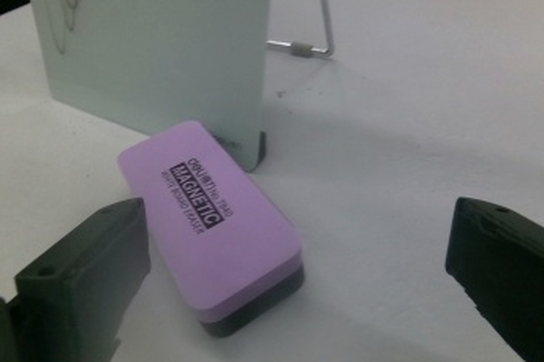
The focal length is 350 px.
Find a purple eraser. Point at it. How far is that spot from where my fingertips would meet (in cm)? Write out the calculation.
Where the fingertips would meet: at (293, 209), depth ≈ 11.2 cm
Purple eraser: at (214, 230), depth ≈ 14.2 cm
Forward = object depth − fingertip depth = 14.2 − 11.2 = 3.0 cm
Right of the fingertips ≈ -3.0 cm
Down from the fingertips ≈ 1.0 cm
Straight-line distance = √(forward² + right² + down²) = √(3.0² + (-3.0)² + 1.0²) = 4.4 cm
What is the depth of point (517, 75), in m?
0.23
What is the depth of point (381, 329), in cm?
13.4
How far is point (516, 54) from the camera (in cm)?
24.9
